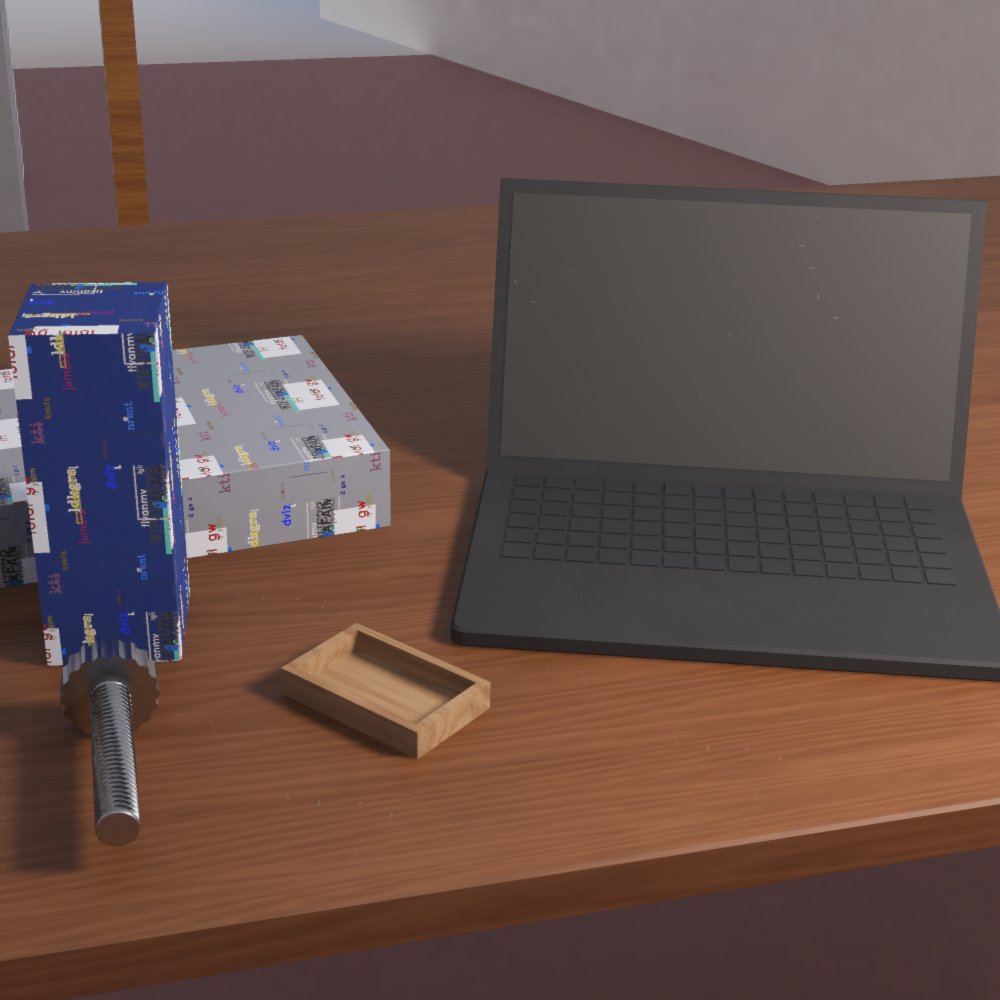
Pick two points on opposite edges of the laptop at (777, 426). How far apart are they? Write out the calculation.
True size ≈ 30.5 cm
Endpoints: (489, 407), (966, 439)
Size in pixels = √((966 - 489)² + (439 - 407)²) = 478 px
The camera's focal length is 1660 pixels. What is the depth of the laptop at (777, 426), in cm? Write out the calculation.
Distance from the camera = focal length × true size / size in pixels = 1660 × 30.5 / 478 = 105.9 cm
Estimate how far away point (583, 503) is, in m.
1.043
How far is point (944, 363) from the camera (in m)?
1.054
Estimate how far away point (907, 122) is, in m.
3.933
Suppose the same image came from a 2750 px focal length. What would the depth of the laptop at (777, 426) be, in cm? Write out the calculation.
Distance from the camera = focal length × true size / size in pixels = 2750 × 30.5 / 478 = 175.5 cm
